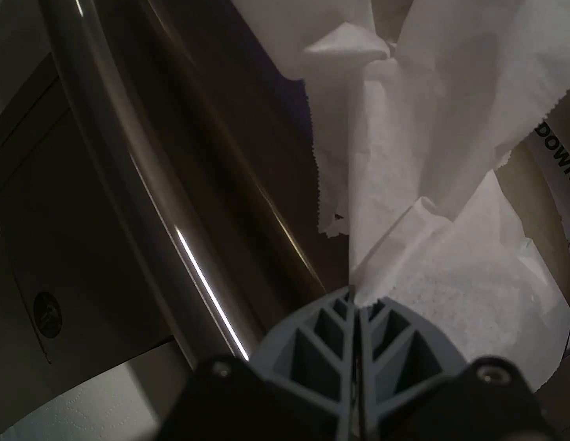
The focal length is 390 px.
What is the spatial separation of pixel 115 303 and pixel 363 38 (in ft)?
0.82

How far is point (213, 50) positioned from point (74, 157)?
0.463 ft

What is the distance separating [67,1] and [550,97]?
0.26 meters

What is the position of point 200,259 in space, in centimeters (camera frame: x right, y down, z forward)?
(-4.0, 1.8, 18.8)

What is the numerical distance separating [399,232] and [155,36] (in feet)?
0.78

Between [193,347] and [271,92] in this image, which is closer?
[193,347]

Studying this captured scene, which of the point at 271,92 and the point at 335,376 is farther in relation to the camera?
the point at 271,92

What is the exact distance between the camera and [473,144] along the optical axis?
11.3 centimetres

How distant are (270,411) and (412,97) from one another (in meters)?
0.10

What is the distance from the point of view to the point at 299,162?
0.23 meters

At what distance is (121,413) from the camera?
232 mm

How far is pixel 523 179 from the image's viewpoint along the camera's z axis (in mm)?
183

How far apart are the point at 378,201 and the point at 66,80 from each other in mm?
191

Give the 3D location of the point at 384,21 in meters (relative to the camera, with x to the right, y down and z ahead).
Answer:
(0.051, -0.108, 0.191)

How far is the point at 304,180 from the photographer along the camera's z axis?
0.22m

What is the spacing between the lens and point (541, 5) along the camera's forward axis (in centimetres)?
9.6

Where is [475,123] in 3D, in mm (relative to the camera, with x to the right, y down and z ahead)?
(60, -31, 112)

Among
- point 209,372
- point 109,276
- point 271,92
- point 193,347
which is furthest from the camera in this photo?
point 109,276

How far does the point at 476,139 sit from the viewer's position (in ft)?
0.37

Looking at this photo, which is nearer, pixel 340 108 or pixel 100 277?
pixel 340 108

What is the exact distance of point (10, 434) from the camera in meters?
0.26

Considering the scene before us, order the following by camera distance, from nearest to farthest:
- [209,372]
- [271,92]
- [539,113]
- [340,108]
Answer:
[209,372], [539,113], [340,108], [271,92]

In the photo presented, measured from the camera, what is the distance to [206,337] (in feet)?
0.58
